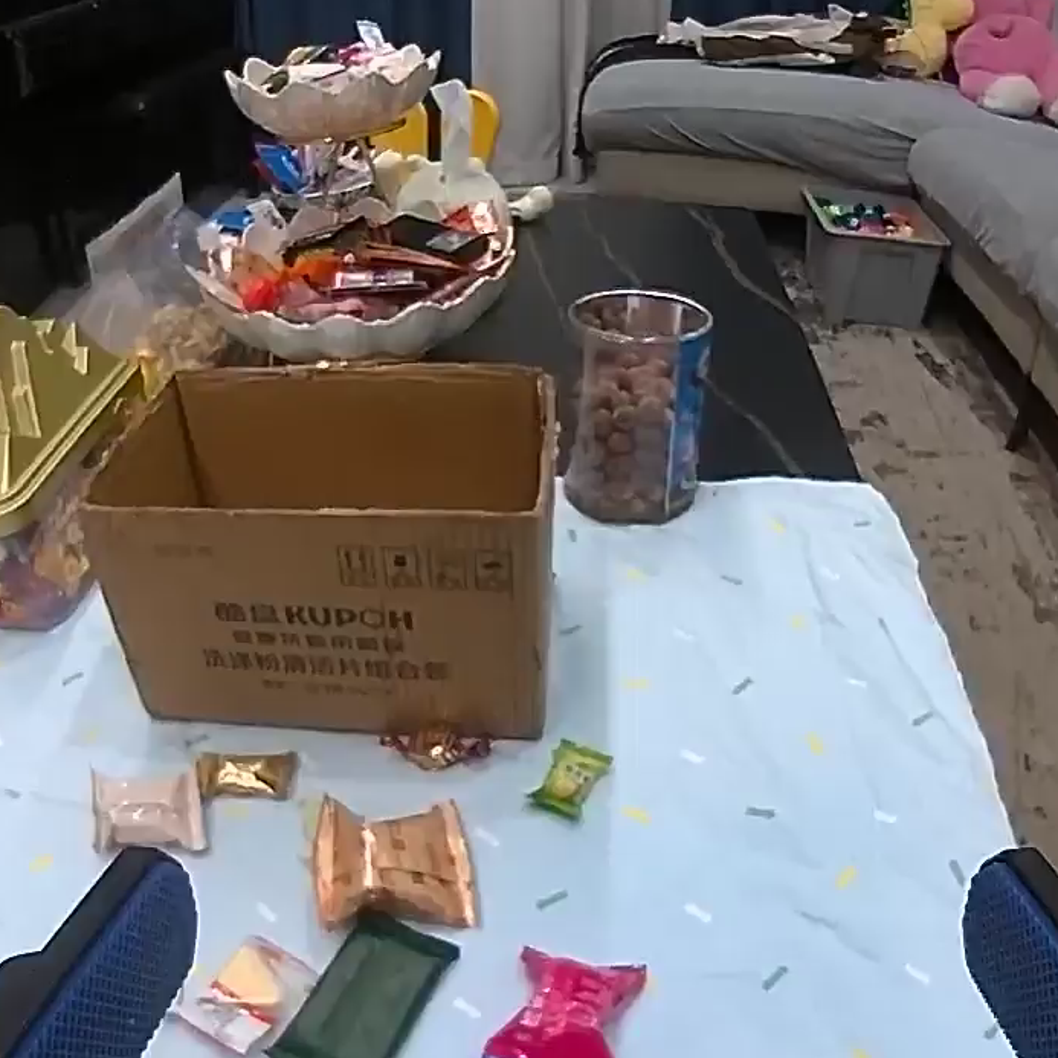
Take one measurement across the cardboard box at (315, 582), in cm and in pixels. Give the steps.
Physical span ≈ 20.8 cm
Edge pixels: (313, 728), (320, 366)
Span in pixels = √((320 − 313)² + (728 − 366)²) = 362 px
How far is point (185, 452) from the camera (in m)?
0.55
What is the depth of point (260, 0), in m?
2.31
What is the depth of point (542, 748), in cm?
50.5
